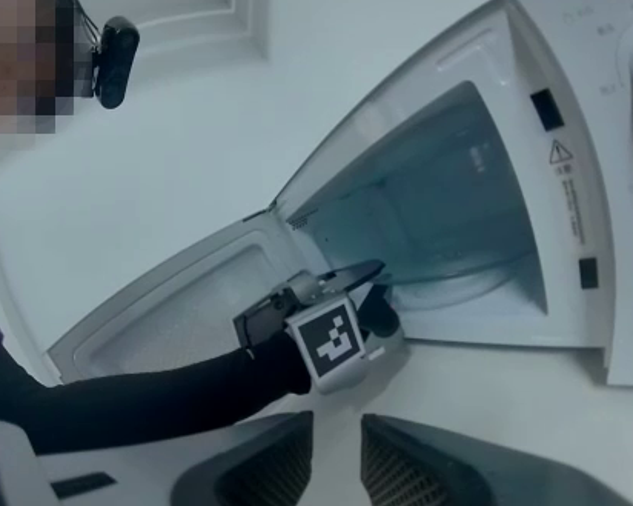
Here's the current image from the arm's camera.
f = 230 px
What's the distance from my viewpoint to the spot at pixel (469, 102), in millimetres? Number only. 127
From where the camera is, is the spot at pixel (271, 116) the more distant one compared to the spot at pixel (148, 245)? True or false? true
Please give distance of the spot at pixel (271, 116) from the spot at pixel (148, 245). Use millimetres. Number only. 501
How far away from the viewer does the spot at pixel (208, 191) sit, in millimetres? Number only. 556
